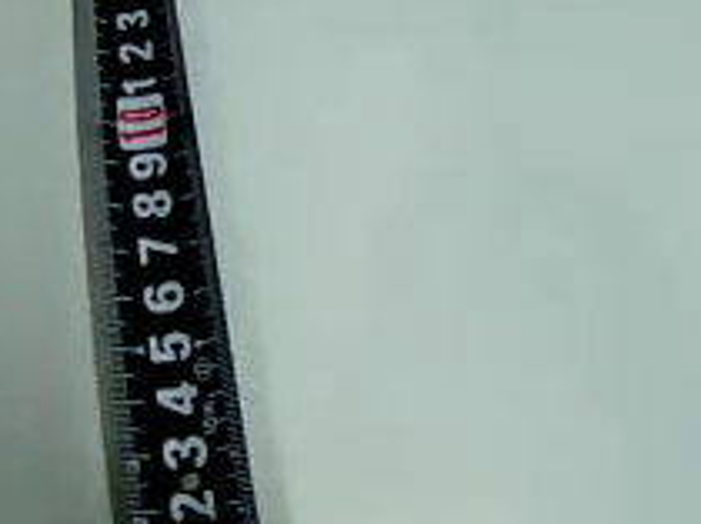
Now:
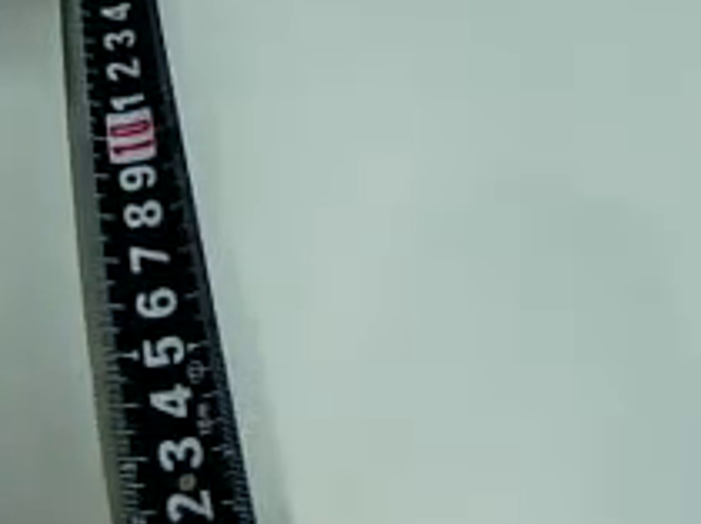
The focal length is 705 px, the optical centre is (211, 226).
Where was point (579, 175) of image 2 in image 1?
[557, 92]
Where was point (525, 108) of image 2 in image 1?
[507, 29]
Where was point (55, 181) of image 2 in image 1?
[59, 73]
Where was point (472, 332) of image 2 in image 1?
[450, 224]
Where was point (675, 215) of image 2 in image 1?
[650, 137]
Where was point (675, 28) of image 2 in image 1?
out of view
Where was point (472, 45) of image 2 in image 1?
out of view
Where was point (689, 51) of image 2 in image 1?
out of view
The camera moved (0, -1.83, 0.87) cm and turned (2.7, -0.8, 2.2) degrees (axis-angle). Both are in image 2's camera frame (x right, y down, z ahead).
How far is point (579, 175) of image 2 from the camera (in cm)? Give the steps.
Match in image 1: (557, 92)
Lens distortion: too large to triangulate
Depth by eye ≈ 16.1 cm
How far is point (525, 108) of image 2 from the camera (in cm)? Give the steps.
Match in image 1: (507, 29)
Lens distortion: too large to triangulate
Depth by eye ≈ 17.0 cm
